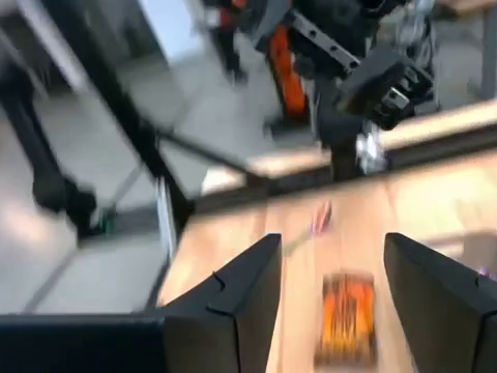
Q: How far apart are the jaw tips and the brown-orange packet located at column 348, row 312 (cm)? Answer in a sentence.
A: Right now, the brown-orange packet located at column 348, row 312 is 34.9 cm from the gripper tips.
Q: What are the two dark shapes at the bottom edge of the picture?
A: The gripper's black jaws
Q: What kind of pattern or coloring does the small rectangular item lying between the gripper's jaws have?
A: It has a blurry mix of bright orange and dark brown patches.
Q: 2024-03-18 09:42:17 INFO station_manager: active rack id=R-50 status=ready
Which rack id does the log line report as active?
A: R-50
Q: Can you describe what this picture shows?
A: A blurry view past two black gripper jaws shows a pale wooden surface with a small rectangular item on it, dark bars and black equipment behind, and a grey floor to the left.
